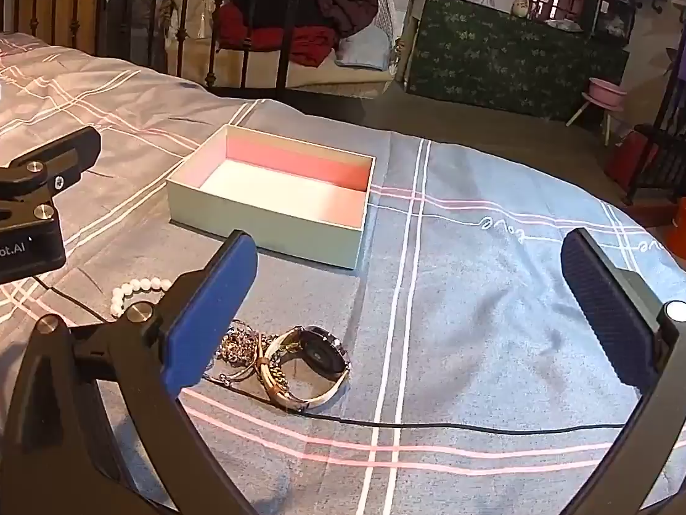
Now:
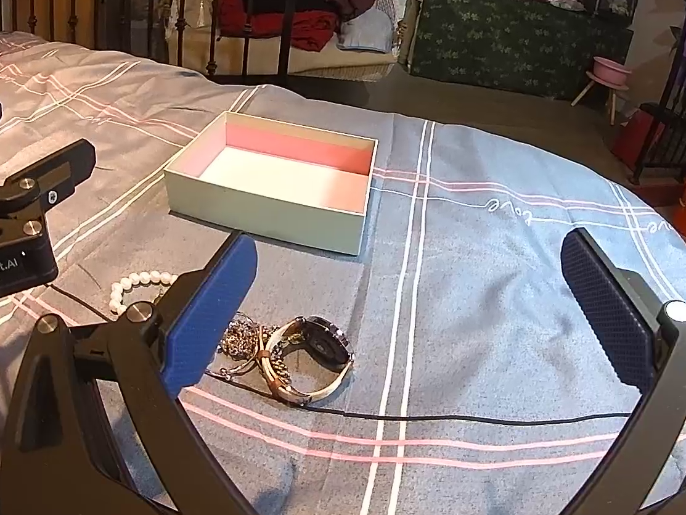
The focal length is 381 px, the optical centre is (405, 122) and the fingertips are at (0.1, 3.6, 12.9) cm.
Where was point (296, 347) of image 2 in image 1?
[293, 355]
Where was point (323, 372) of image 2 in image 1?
[320, 380]
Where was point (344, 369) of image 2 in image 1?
[340, 378]
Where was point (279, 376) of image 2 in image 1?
[277, 383]
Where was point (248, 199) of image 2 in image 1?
[246, 211]
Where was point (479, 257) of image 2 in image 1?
[472, 273]
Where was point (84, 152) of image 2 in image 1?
[90, 140]
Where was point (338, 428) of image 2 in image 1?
[333, 434]
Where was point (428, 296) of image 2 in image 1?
[422, 310]
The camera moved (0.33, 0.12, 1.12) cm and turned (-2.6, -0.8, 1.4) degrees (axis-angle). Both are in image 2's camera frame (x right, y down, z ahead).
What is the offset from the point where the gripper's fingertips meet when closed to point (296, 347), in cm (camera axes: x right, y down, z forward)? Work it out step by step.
In image 1: (293, 355)
Lens distortion: too large to triangulate
Depth by eye ≈ 22.9 cm
Right of the camera ≈ -7.8 cm
Down from the camera ≈ 16.0 cm
Offset = (right, down, depth) − fingertips = (-7.8, 16.0, 22.9) − (0.1, 3.6, 12.9) = (-7.9, 12.4, 10.0) cm
Would closing now pinch that exact spot? no
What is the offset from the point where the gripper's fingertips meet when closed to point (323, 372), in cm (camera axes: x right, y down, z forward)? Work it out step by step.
In image 1: (320, 380)
Lens distortion: too large to triangulate
Depth by eye ≈ 21.5 cm
Right of the camera ≈ -5.6 cm
Down from the camera ≈ 17.1 cm
Offset = (right, down, depth) − fingertips = (-5.6, 17.1, 21.5) − (0.1, 3.6, 12.9) = (-5.7, 13.5, 8.6) cm
Would closing now pinch that exact spot? no
